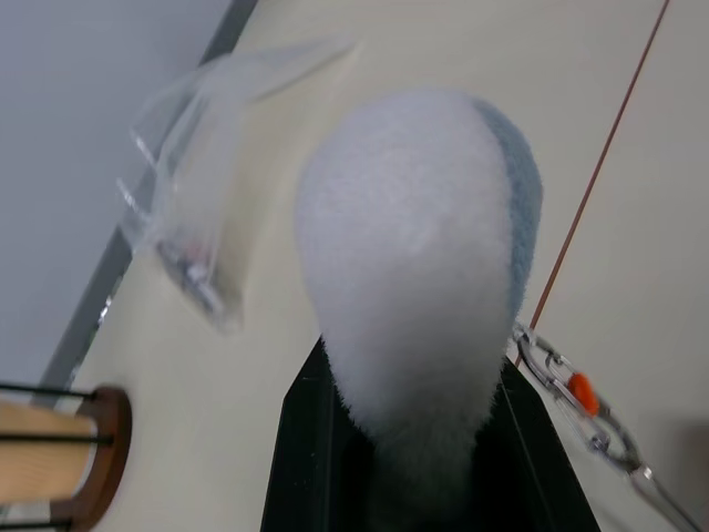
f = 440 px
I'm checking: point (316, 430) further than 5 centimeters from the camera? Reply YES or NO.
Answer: YES
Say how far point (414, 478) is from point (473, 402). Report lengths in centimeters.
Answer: It's about 1.5 centimeters.
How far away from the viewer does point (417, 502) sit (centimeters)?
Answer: Estimated at 6.2 centimeters.
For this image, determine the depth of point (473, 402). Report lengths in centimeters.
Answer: Roughly 5.6 centimeters.
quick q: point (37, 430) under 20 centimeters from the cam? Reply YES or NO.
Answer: NO
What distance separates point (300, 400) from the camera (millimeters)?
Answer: 67 millimeters.
